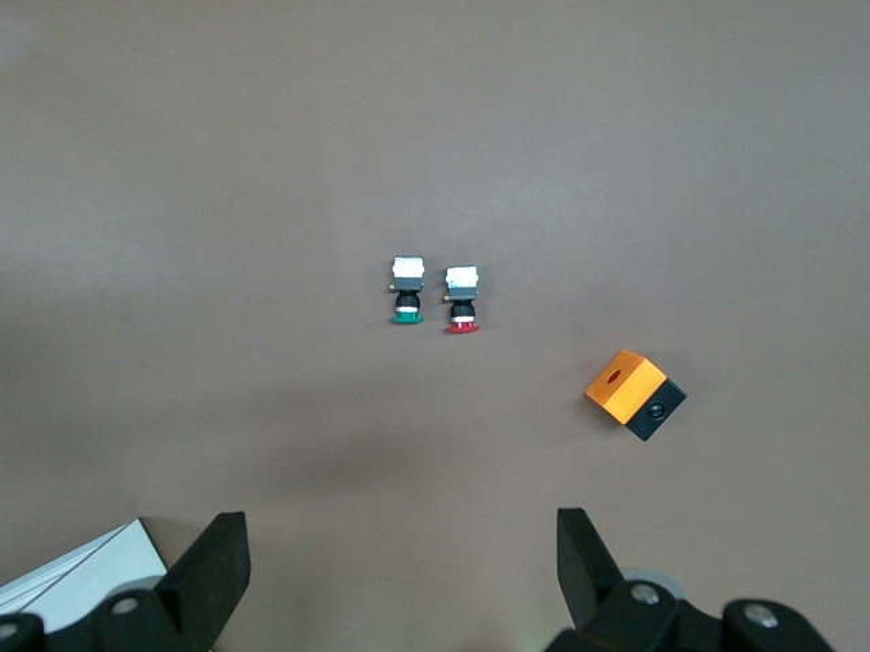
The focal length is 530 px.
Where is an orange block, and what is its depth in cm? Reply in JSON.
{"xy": [630, 379], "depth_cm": 57.7}
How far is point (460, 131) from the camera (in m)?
0.622
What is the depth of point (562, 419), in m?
0.659
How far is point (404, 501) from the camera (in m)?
0.669
